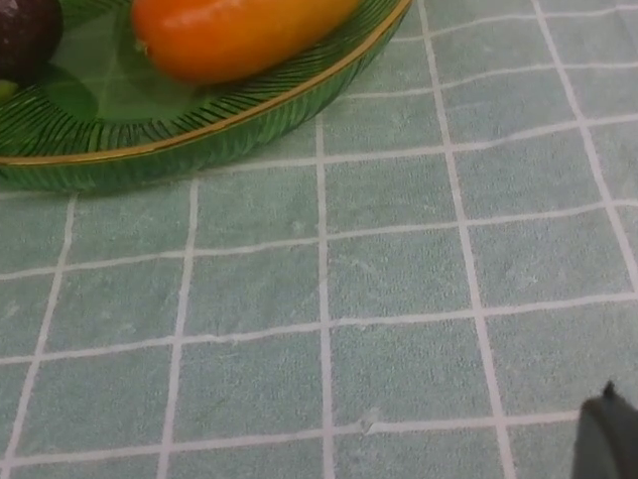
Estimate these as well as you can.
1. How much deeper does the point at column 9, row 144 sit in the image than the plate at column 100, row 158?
8.0 cm
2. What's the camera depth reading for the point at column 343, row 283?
30.0 cm
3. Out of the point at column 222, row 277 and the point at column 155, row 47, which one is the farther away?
The point at column 155, row 47
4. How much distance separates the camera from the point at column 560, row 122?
34.2 cm
